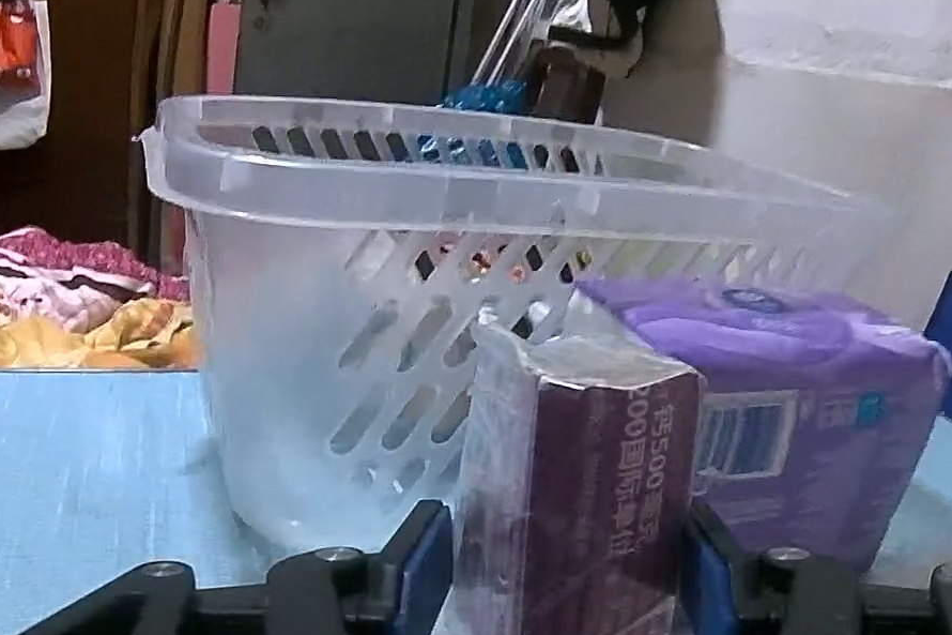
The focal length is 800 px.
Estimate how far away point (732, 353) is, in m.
0.202
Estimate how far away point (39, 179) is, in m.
1.960
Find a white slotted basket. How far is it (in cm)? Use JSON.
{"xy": [389, 263], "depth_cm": 21.1}
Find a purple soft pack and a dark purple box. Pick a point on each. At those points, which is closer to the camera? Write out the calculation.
Purple soft pack: at (785, 403), depth: about 21.1 cm
Dark purple box: at (571, 520), depth: about 13.1 cm
Compare the depths: 13.1 < 21.1
Answer: dark purple box
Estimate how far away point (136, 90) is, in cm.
204.6
